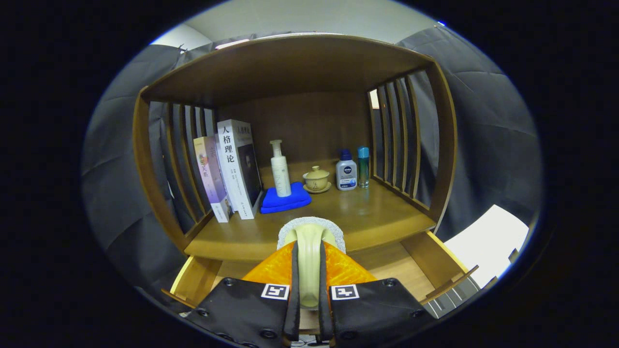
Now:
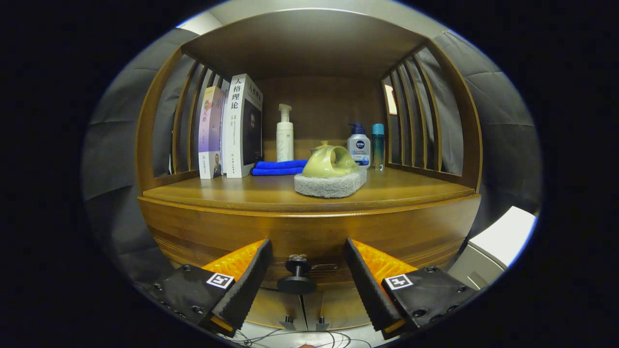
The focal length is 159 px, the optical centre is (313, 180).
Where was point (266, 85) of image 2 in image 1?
[250, 108]
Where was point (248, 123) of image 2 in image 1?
[245, 166]
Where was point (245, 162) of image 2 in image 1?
[253, 202]
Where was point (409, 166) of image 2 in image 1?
[390, 185]
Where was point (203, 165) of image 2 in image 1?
[218, 212]
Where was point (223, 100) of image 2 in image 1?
[215, 147]
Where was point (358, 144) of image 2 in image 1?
[345, 170]
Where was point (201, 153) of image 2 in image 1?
[213, 204]
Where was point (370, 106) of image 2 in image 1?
[356, 120]
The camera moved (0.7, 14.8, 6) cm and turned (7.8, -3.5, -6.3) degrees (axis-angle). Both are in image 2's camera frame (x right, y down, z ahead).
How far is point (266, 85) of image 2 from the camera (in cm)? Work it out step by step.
In image 1: (250, 108)
Lens distortion: too large to triangulate
Depth ≈ 43.6 cm
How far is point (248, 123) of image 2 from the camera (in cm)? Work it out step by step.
In image 1: (245, 166)
Lens distortion: too large to triangulate
Depth ≈ 32.4 cm
